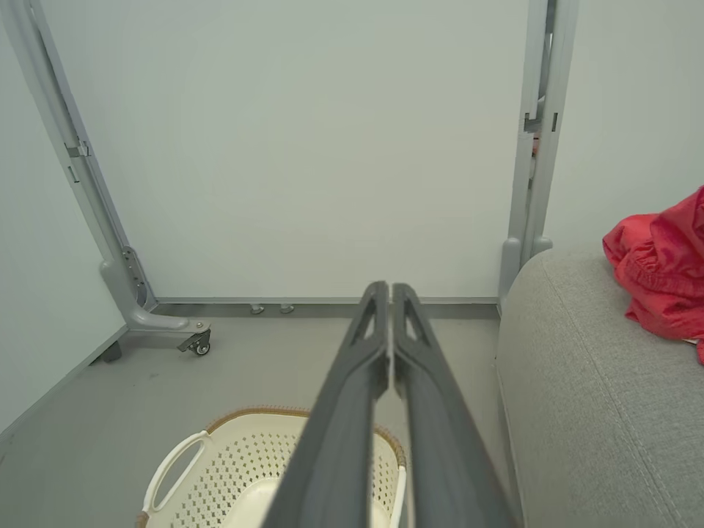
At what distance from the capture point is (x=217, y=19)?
689mm

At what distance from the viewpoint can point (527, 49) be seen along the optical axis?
0.622 m

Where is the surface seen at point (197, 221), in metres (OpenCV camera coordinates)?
(-0.375, -0.104, 0.901)

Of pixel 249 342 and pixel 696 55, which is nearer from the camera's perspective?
pixel 696 55

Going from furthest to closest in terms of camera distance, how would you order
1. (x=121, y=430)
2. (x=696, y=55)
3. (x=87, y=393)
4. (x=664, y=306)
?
1. (x=87, y=393)
2. (x=121, y=430)
3. (x=696, y=55)
4. (x=664, y=306)

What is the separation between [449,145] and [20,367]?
915mm

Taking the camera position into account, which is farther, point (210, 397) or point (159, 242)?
point (159, 242)

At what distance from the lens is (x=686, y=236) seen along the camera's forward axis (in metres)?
0.276

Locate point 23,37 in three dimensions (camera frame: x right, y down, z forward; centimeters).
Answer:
(-61.7, -42.6, 67.6)

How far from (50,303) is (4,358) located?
0.123m

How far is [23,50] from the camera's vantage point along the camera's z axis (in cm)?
67.5

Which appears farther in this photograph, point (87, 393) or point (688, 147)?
point (87, 393)

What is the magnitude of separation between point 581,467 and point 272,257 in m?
0.766

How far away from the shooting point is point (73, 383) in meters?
0.879

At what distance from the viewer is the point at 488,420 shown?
0.639 metres

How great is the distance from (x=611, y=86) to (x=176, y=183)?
93.3cm

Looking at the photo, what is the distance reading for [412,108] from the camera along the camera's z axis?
702 millimetres

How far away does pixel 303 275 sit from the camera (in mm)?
923

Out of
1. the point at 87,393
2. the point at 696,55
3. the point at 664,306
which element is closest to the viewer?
the point at 664,306

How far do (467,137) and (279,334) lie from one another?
2.150 feet

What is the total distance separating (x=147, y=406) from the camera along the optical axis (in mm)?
785

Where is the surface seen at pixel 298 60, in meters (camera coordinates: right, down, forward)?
(-0.104, -0.394, 0.699)

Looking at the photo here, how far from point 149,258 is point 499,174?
0.893 m
